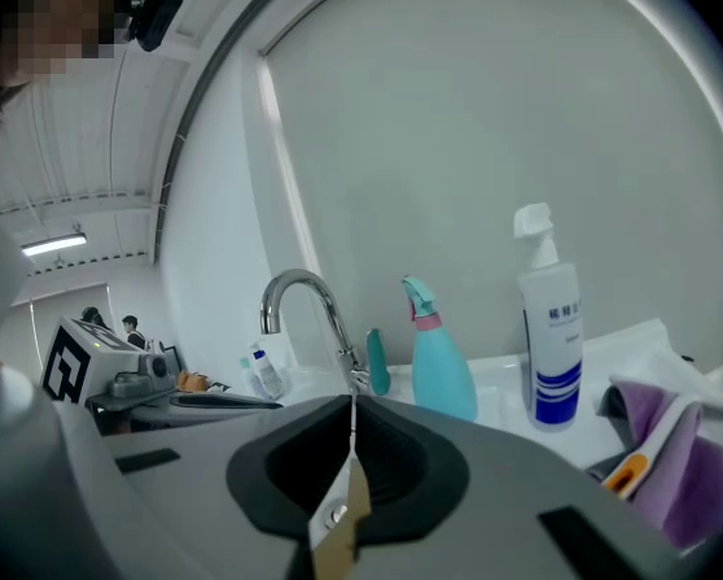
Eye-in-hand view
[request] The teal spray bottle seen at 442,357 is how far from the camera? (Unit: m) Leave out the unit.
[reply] 0.212
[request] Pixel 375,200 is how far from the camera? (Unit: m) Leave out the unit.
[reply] 0.536
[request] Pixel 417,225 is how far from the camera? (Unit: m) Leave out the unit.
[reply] 0.487
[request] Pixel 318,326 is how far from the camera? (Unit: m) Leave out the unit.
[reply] 0.646
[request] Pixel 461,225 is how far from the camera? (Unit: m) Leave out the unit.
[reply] 0.432
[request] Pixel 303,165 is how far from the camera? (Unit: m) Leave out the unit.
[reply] 0.653
